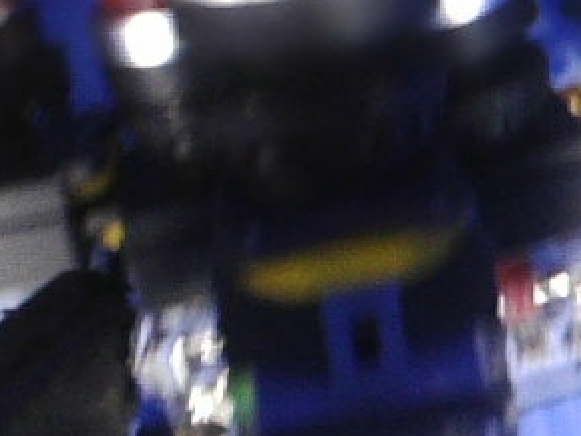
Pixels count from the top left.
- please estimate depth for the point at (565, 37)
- The point at (565, 37) sits about 15.1 cm away.
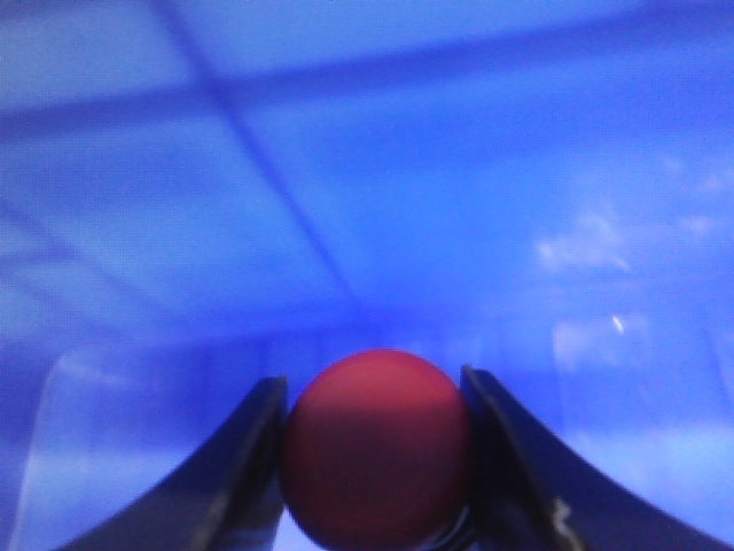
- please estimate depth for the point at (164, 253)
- The point at (164, 253) sits about 13.1 cm away.
